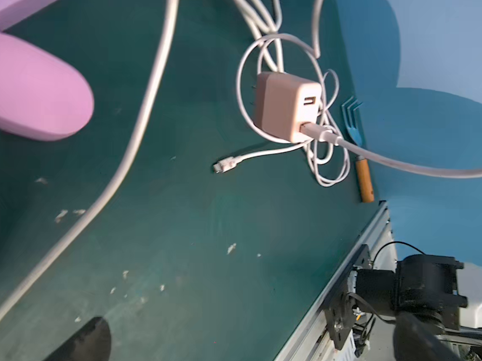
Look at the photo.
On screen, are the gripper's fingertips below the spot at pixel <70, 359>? No.
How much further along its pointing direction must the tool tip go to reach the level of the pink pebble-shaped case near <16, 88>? Approximately 75 millimetres.
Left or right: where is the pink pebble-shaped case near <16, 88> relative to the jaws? Confirmed: left.
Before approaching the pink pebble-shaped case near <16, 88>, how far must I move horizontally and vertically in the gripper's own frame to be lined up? Move the gripper 113 millimetres to the left and 56 millimetres up.
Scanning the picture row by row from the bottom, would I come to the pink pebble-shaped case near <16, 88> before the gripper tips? No.
